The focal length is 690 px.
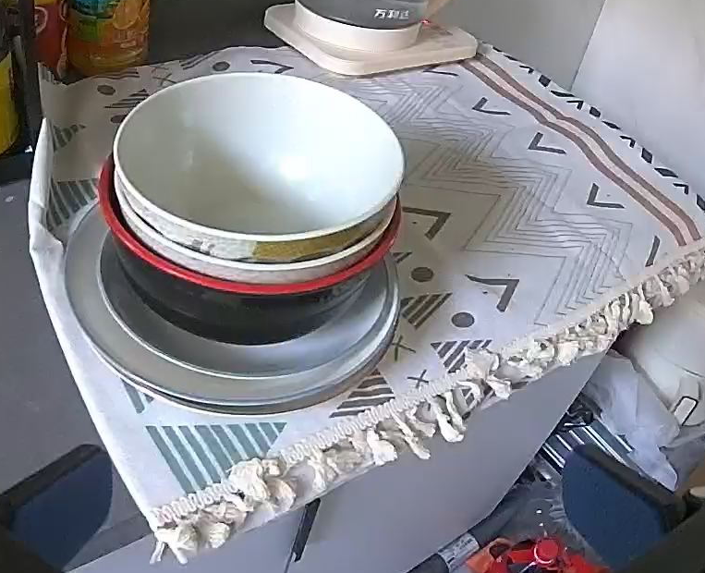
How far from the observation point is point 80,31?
1.963 feet

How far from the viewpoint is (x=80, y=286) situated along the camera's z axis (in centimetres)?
37.8

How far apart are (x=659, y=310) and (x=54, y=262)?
0.948 metres

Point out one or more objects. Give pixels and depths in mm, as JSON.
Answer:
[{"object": "fringed cloth", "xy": [535, 187], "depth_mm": 630}]

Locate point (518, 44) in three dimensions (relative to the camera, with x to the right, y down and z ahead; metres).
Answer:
(0.308, -0.445, 1.195)

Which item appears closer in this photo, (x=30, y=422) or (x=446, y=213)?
(x=30, y=422)

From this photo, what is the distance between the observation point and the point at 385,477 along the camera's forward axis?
23.45 inches

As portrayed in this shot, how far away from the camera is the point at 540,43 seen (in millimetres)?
1238

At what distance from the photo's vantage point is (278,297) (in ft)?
1.085

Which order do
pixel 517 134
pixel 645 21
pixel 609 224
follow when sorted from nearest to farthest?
1. pixel 609 224
2. pixel 517 134
3. pixel 645 21

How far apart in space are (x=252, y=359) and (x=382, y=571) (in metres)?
0.661

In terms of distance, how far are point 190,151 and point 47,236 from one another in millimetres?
128

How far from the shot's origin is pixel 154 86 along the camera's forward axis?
635 mm

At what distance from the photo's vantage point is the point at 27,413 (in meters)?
0.368

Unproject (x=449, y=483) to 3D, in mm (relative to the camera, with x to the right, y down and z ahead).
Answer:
(114, 230, 778)

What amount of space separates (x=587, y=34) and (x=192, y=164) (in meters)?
1.171

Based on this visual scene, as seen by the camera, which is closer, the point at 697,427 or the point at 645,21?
the point at 697,427

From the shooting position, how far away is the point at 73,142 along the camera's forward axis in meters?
0.547
